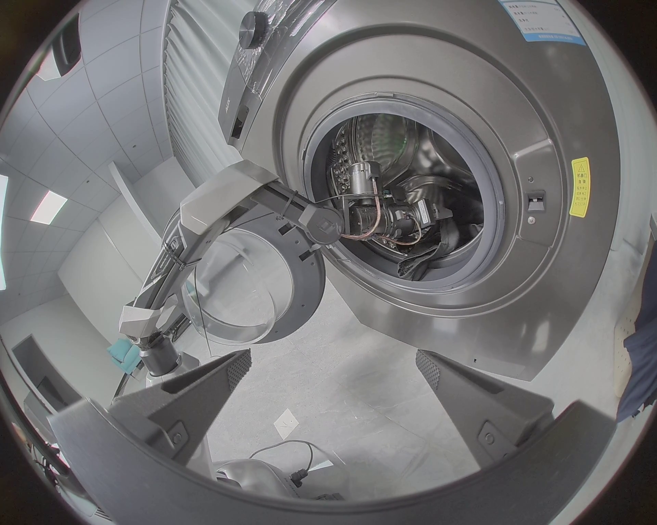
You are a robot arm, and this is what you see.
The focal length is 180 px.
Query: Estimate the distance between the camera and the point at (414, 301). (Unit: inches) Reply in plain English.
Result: The point at (414, 301) has a depth from the camera of 14.0 inches.
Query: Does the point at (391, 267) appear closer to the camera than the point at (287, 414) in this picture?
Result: Yes.
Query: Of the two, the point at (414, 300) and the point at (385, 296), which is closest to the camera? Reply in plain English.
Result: In this photo, of the point at (414, 300) and the point at (385, 296), the one closer to the camera is the point at (414, 300).
